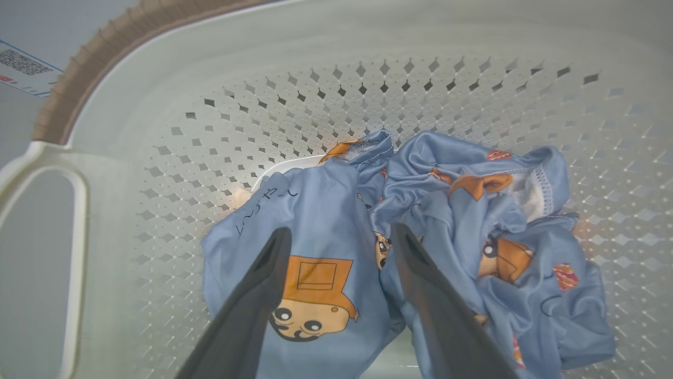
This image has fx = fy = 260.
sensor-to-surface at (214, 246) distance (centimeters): 17
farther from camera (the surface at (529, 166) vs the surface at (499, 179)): surface at (529, 166)
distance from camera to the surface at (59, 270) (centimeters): 11
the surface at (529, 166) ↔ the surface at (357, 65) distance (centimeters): 13
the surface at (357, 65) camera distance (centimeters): 13
